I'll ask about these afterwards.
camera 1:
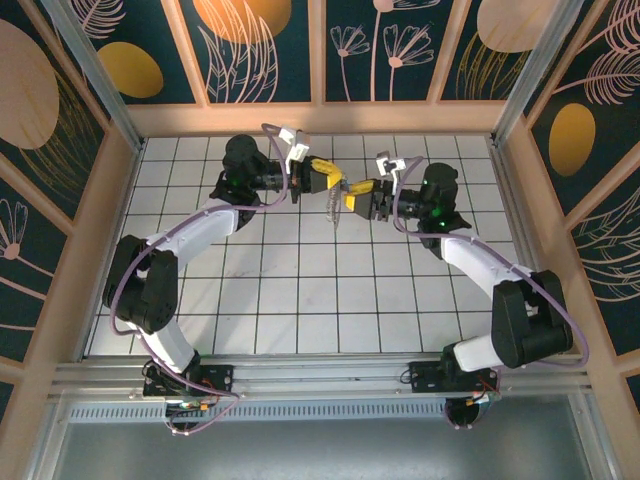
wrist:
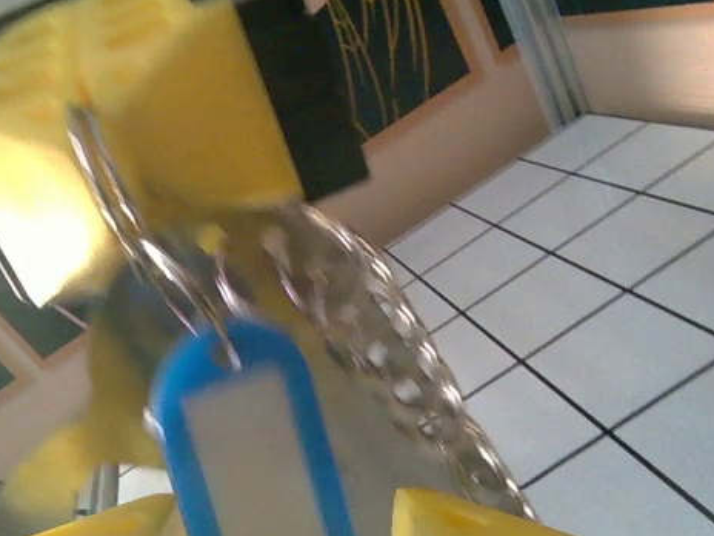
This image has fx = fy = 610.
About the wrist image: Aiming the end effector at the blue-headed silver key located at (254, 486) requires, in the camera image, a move up.
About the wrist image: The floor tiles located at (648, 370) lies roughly 40.5 centimeters from the fingertips.
